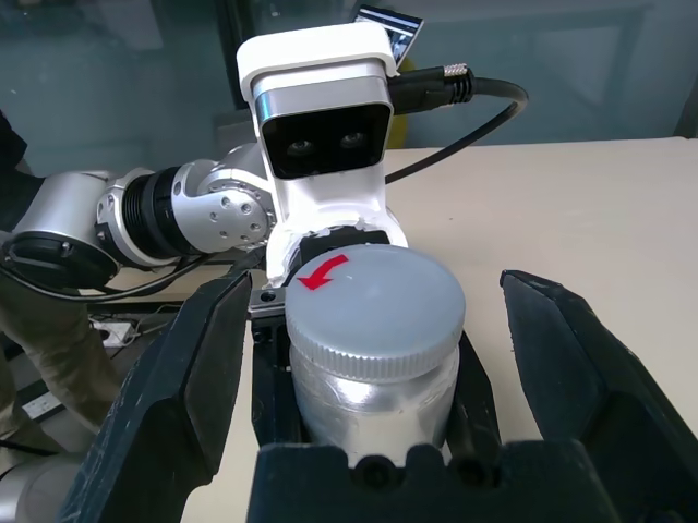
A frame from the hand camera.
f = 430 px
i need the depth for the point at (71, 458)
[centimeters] 38.6 cm.
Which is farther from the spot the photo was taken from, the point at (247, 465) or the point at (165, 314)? The point at (165, 314).
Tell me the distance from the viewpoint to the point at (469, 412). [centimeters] 11.8 cm.
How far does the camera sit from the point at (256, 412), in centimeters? 12.1 cm.
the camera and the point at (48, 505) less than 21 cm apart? No.
